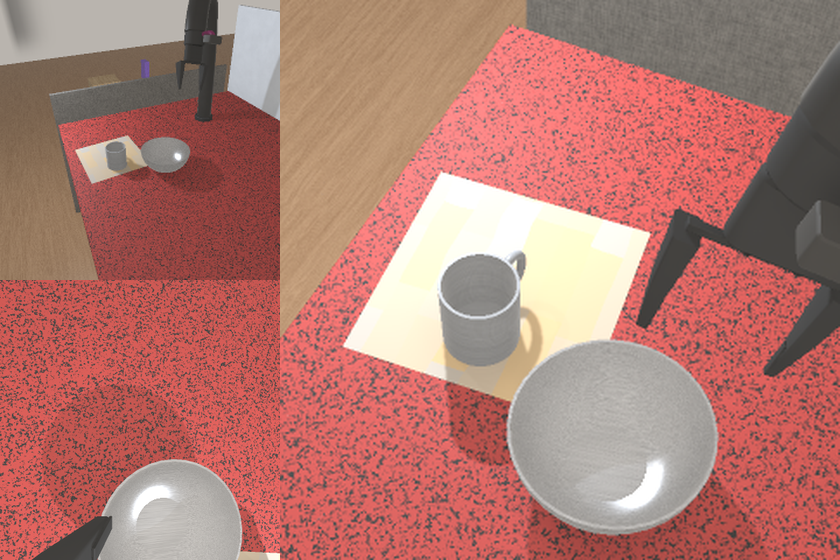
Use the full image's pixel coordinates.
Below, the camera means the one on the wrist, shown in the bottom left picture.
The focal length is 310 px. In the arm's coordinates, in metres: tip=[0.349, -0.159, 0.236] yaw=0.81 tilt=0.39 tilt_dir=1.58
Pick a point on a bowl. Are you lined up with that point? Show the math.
Bowl: pixel (171, 529)
Where the gripper would land: (129, 483)
Offset right in the picture ≈ 0.069 m
Offset up in the picture ≈ -0.071 m
Picture right, in the arm's axes = (cos(yaw), sin(yaw)) = (cos(0.81), sin(0.81)) = (0.689, 0.724)
Picture up, in the arm's axes = (-sin(yaw), cos(yaw)) = (-0.724, 0.689)
Move = offset right × picture right + offset up × picture up = 0.069 × (0.689, 0.724) + (-0.071) × (-0.724, 0.689) = (0.099, 0.001) m
Goal = tip + move = (0.349, -0.159) + (0.099, 0.001) = (0.448, -0.158) m
Length of the move = √(0.099² + 0.001²) = 0.099 m
Lined up (within 0.02 m)? 0.099 ≥ 0.02, so no
